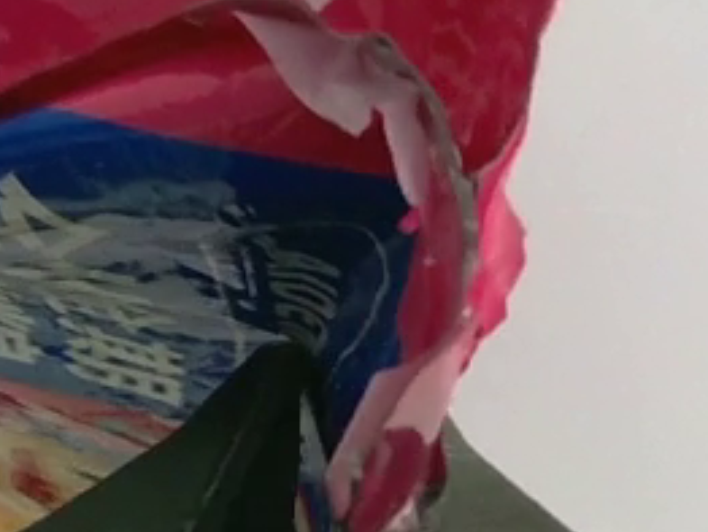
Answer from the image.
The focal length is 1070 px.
Camera distance of the spot at (622, 184)? Use a full sentence. The spot at (622, 184) has a depth from the camera of 77.2cm.
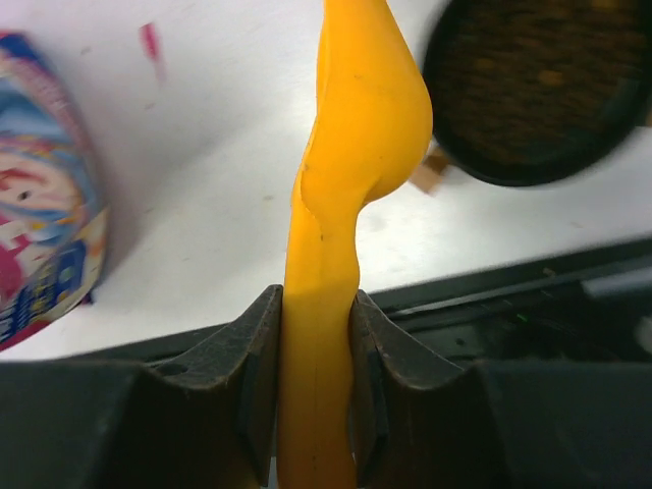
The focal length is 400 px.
Camera distance of the spot at (460, 245)? Use a full sentence. The spot at (460, 245) has a depth from the camera of 31.2cm.
